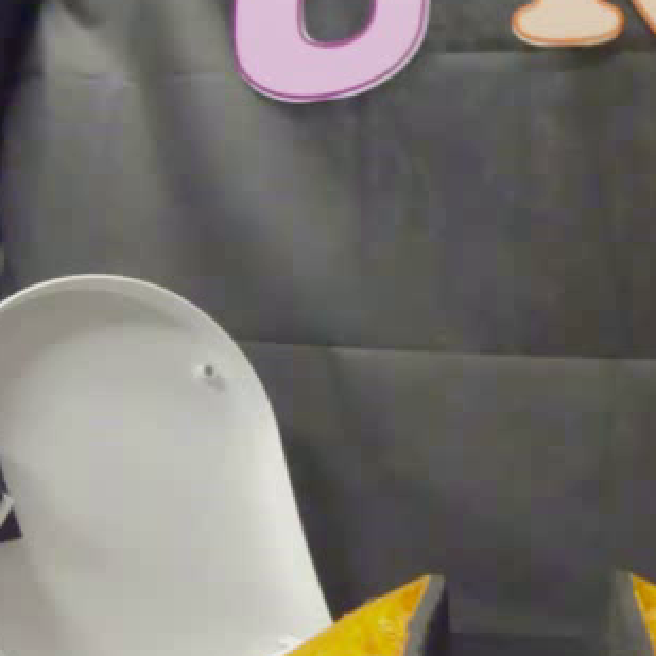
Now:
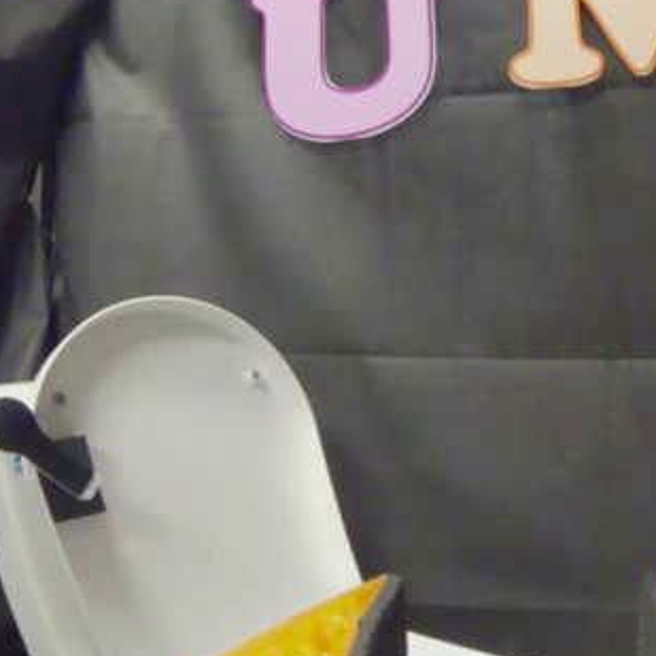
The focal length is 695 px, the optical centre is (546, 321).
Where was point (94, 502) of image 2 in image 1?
[6, 525]
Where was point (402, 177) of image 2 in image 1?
[384, 143]
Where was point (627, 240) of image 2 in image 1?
[639, 224]
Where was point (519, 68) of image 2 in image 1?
[524, 23]
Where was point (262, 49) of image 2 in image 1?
out of view
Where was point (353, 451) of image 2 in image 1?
[319, 458]
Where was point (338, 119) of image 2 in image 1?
[315, 77]
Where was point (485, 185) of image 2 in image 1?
[477, 156]
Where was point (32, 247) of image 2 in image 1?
out of view
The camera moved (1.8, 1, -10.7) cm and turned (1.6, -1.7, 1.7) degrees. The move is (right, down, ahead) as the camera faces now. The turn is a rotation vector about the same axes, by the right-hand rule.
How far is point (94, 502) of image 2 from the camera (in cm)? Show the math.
Match in image 1: (6, 525)
Lens distortion: too large to triangulate
Depth by eye ~ 47.2 cm
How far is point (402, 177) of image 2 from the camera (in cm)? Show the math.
Match in image 1: (384, 143)
Lens distortion: too large to triangulate
Depth by eye ~ 83.4 cm
